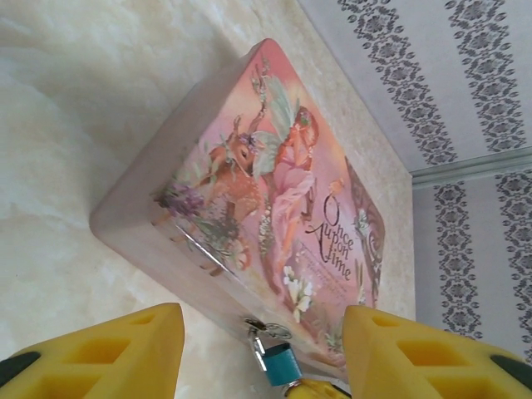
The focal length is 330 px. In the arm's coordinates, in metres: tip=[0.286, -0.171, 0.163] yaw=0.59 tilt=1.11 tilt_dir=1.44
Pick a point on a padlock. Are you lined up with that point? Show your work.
Padlock: pixel (279, 363)
Spot straight below the gripper: (50, 308)
Error right in the picture ~ 0.132 m
Error up in the picture ~ -0.039 m
Picture right, in the arm's axes = (cos(yaw), sin(yaw)) = (cos(0.59), sin(0.59)) = (0.831, 0.556)
Picture up, in the arm's axes = (-sin(yaw), cos(yaw)) = (-0.556, 0.831)
Move = error right * picture right + error up * picture up = 0.132 * (0.831, 0.556) + (-0.039) * (-0.556, 0.831) = (0.131, 0.041) m
Goal = tip + move = (0.286, -0.171) + (0.131, 0.041) = (0.417, -0.130) m
Length of the move = sqrt(0.131**2 + 0.041**2) = 0.137 m
Lined up (within 0.02 m)? 0.137 >= 0.02, so no
